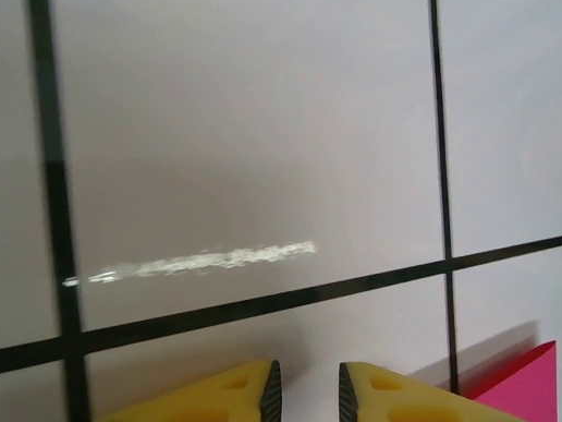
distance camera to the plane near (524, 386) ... 5.3 inches
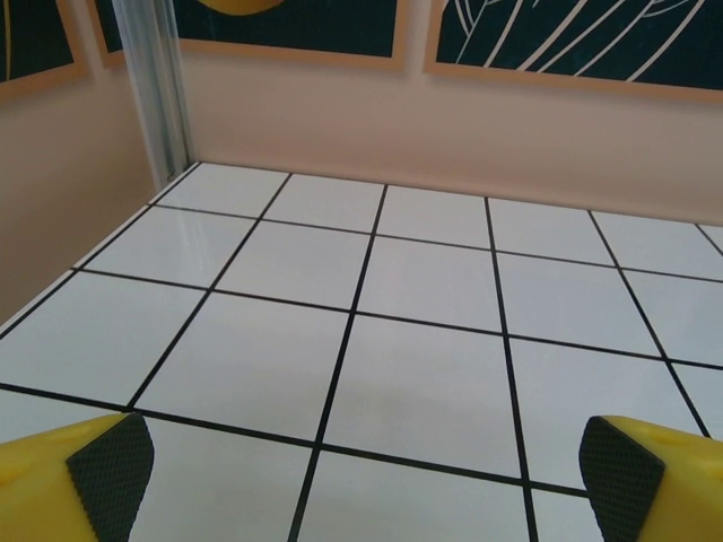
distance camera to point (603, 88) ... 16.0 inches
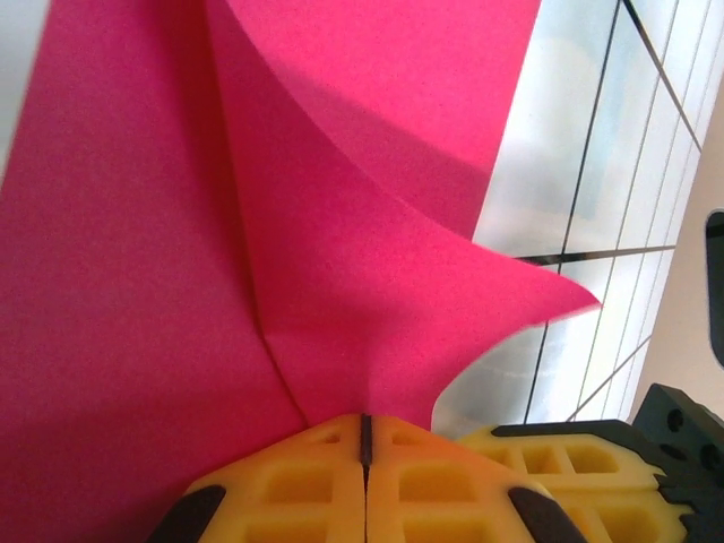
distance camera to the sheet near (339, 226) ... 2.8 inches
